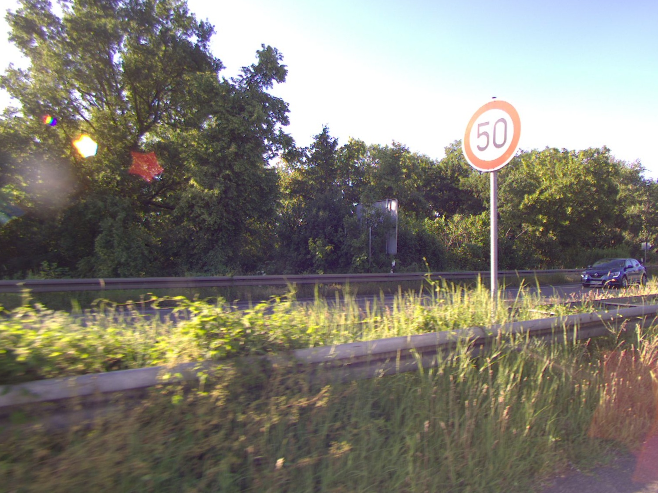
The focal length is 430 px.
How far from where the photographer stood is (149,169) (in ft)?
79.6

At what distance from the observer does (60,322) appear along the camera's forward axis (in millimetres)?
8880

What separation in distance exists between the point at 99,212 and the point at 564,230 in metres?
30.1

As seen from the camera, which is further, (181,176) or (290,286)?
(181,176)

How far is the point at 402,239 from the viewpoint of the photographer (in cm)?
2221

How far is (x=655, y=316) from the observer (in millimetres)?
5678

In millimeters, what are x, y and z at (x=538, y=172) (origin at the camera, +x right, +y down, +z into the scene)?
(15606, -5266, 32031)

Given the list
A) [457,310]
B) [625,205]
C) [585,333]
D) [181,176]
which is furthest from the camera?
[625,205]

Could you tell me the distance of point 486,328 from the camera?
4.12 meters

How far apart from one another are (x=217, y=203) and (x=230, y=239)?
6.01 ft

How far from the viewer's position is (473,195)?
5307 cm

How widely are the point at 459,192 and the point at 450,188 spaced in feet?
5.63

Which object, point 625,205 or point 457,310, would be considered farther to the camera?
point 625,205

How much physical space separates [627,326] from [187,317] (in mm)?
8019

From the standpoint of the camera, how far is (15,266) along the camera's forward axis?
22.9 meters

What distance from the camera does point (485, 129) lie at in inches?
189

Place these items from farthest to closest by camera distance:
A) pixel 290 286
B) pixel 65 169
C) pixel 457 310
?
pixel 65 169
pixel 290 286
pixel 457 310

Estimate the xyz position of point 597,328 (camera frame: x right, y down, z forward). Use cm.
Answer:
(334, 98, 534)

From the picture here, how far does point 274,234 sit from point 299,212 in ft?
4.82

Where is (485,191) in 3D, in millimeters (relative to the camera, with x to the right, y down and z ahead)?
(18877, -6430, 51798)

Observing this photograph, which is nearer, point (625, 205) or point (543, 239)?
point (543, 239)

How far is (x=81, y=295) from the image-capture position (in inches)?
451

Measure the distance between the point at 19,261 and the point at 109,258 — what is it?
24.9 feet
